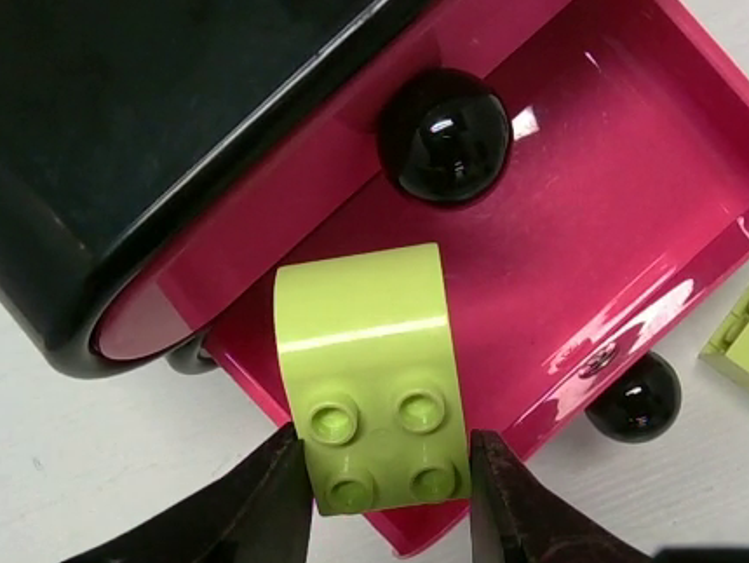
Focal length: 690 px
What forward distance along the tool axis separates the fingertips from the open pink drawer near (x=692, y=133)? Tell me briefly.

The open pink drawer near (x=692, y=133) is 4.7 inches ahead.

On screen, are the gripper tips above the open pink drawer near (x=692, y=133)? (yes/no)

No.

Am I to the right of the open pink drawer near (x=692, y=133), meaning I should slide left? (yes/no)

no

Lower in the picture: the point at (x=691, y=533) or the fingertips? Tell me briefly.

In the picture, the point at (x=691, y=533) appears lower than the fingertips.

